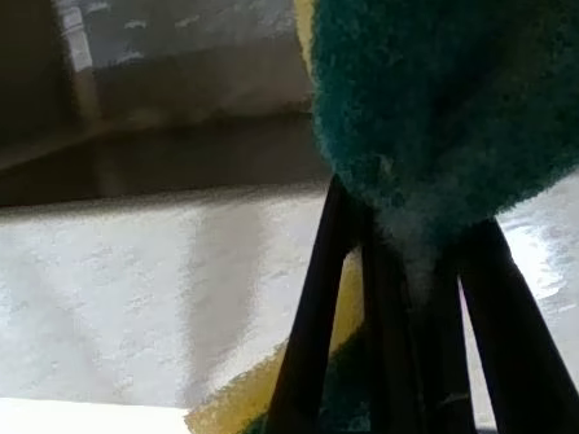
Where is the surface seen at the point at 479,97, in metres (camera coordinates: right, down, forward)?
(0.022, -0.014, 0.095)

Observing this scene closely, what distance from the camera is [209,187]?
0.380m

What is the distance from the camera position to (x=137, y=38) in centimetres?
61.0

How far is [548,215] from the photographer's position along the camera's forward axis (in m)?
0.293

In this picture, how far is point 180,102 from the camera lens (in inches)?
23.75

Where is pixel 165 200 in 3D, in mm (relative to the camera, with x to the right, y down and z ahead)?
(-55, -8, 375)

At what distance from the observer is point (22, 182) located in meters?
0.511

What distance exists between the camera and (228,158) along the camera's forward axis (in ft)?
1.434

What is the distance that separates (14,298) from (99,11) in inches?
10.63

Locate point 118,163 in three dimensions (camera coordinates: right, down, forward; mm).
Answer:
(-100, -31, 496)

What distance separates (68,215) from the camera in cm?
40.3

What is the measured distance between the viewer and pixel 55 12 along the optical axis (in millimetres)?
638

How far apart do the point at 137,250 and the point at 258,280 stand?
0.063m

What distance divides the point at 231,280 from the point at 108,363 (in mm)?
92

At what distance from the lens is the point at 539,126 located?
0.096 m

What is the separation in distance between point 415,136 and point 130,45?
54.6 cm
